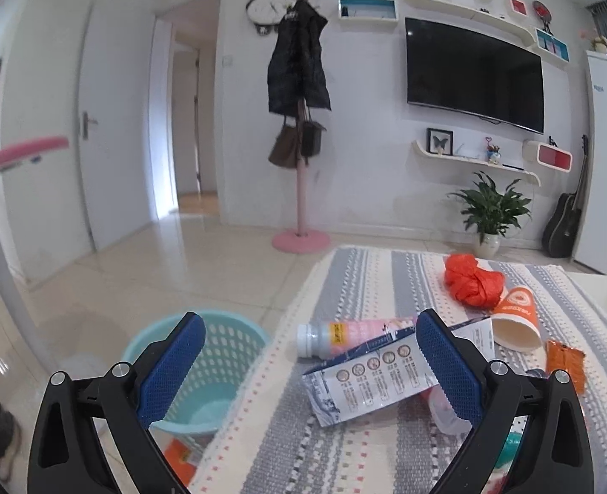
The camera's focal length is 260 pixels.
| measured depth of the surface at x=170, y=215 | 235 centimeters |
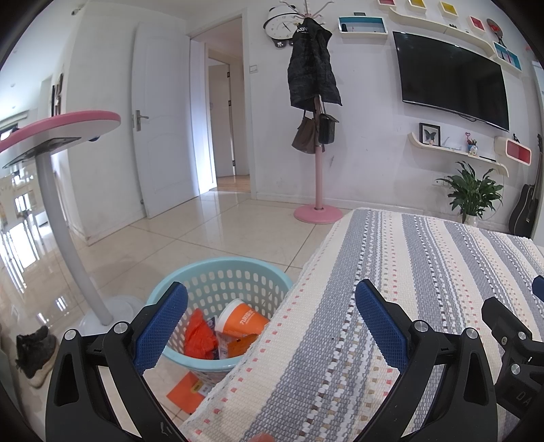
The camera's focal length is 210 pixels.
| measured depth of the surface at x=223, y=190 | 252 centimeters |
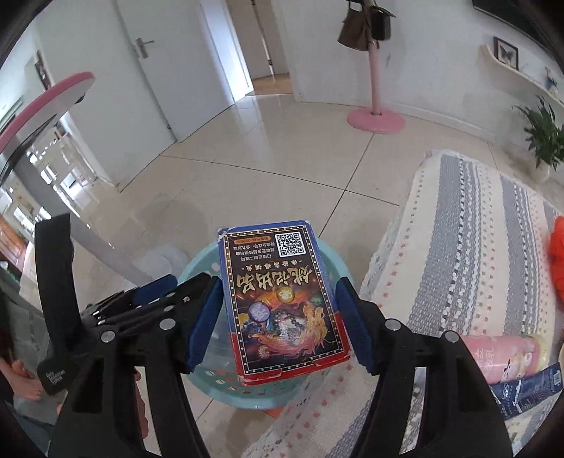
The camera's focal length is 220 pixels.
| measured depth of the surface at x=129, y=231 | 101 centimeters |
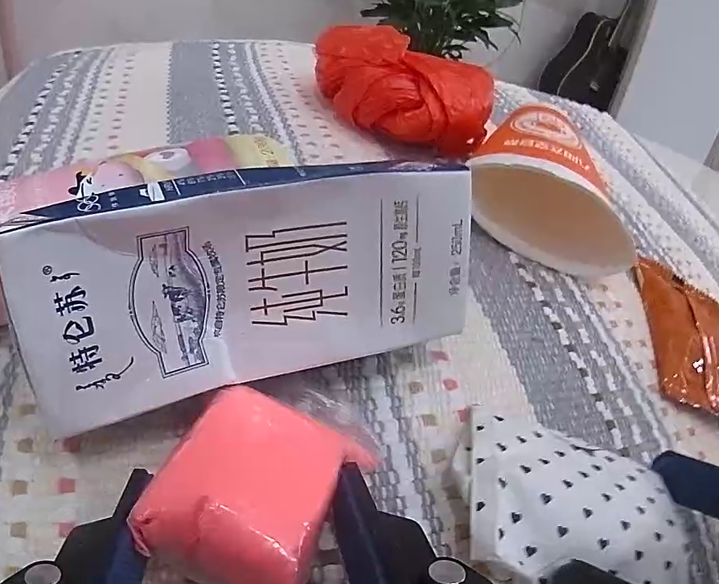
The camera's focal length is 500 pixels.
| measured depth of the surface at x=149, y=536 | 8 centimeters |
